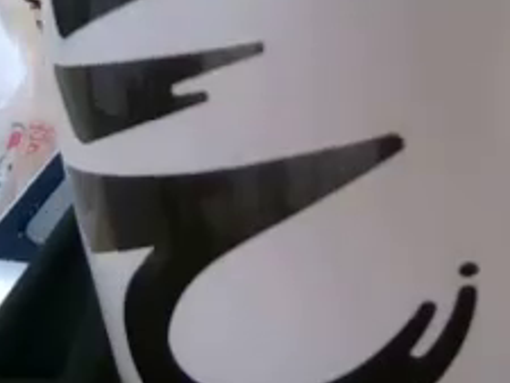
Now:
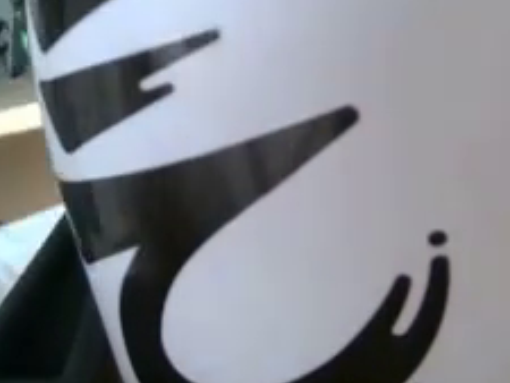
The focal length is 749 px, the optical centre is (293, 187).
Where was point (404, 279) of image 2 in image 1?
moved
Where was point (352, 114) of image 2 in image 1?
moved
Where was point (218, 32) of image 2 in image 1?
moved
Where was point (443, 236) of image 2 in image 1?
moved
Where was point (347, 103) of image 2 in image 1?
moved
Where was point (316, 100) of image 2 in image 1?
moved
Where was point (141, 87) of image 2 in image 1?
moved
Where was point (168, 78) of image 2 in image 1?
moved
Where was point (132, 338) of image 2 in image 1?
on the gripper
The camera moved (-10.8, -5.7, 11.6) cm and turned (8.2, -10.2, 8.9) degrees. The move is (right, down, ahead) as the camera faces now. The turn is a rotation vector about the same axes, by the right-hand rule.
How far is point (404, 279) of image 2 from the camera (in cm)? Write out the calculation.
In image 1: it moved, so can't triangulate
Depth ≈ 6.6 cm
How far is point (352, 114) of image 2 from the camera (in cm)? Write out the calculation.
In image 1: it moved, so can't triangulate
Depth ≈ 6.0 cm
